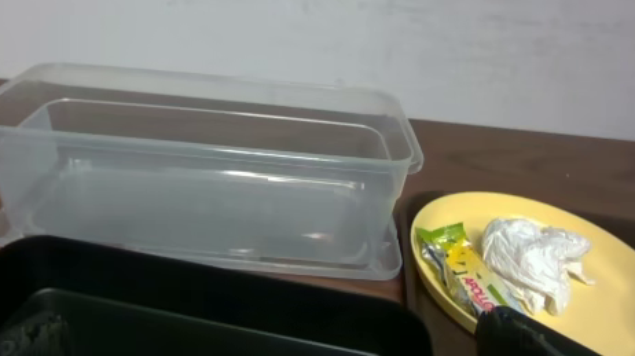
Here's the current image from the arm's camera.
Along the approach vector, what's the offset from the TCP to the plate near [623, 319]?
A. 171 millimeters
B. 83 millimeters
A.
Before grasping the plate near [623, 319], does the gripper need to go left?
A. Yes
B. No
B.
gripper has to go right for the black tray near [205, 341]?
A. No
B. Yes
A.
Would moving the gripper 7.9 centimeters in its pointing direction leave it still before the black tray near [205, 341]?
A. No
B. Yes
B.
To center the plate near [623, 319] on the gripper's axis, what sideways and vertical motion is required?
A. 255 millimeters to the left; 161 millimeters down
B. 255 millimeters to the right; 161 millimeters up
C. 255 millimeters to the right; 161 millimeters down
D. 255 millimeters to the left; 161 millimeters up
C.
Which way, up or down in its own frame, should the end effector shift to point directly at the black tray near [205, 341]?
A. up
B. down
B.
